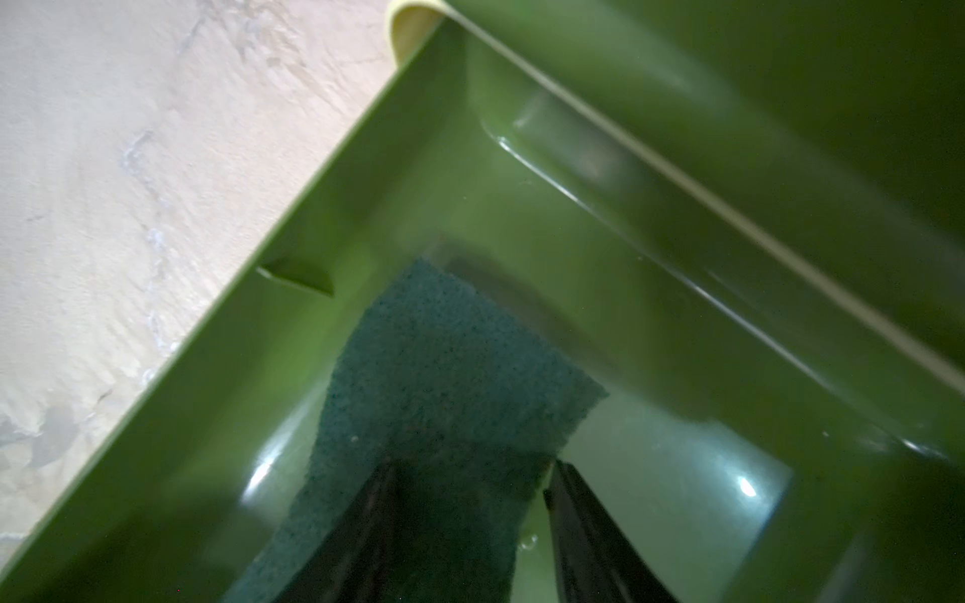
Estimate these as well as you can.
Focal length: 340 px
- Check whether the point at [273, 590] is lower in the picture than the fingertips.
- Yes
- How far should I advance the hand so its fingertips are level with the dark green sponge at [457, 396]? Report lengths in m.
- 0.017 meters
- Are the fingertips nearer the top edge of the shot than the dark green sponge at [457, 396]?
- No
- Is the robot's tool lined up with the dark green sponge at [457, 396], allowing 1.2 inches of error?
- Yes
